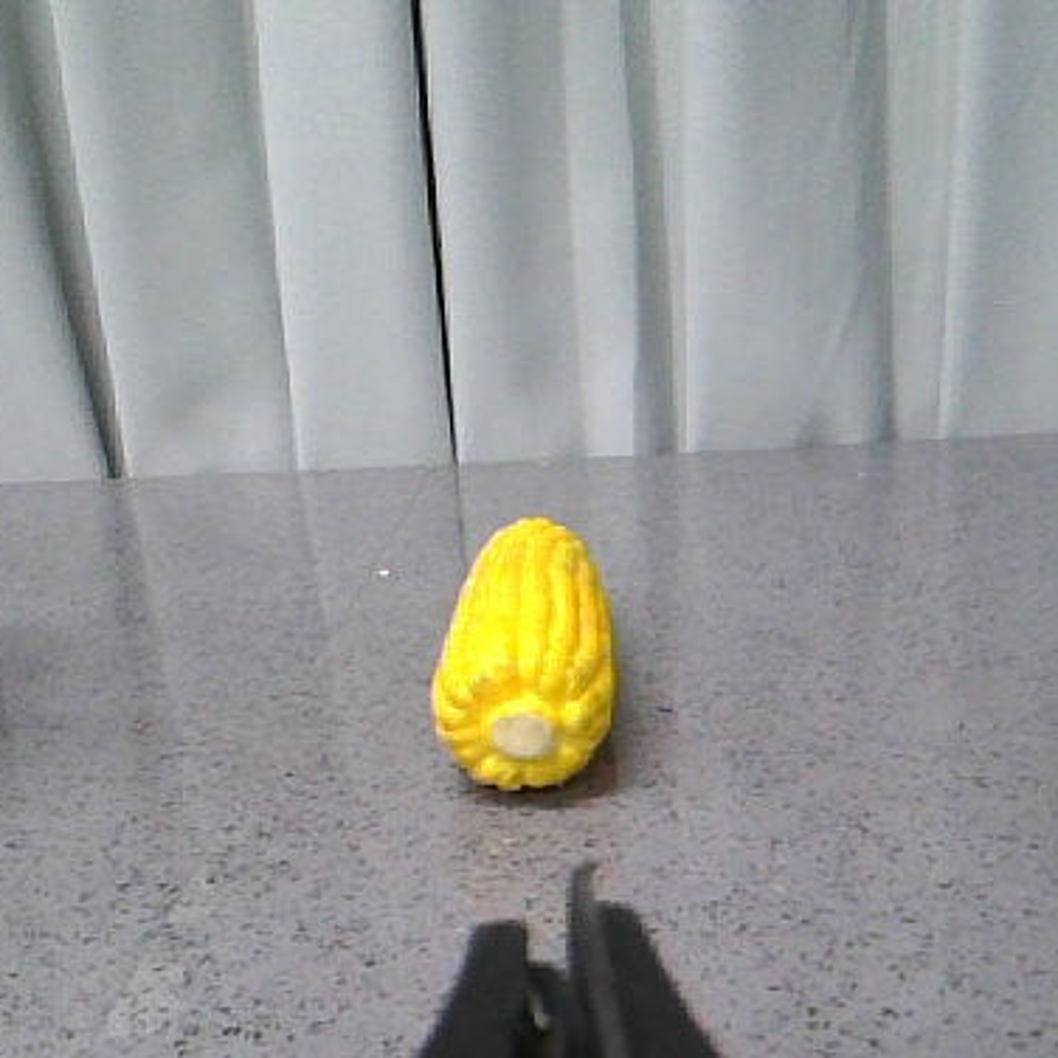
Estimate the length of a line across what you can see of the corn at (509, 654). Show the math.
Physical size ≈ 4.8 cm
Endpoints: (443, 654), (612, 654)
Apparent size = 612 − 443 = 169 px
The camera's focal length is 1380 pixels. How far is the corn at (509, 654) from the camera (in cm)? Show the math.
Distance from the camera = focal length × physical size ÷ apparent size = 1380 × 4.8 ÷ 169 = 39.2 cm
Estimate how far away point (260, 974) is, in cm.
31.3
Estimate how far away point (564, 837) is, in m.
0.365
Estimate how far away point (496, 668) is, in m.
0.371
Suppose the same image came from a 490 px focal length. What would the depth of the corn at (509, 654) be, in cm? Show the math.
Distance from the camera = focal length × physical size ÷ apparent size = 490 × 4.8 ÷ 169 = 13.9 cm
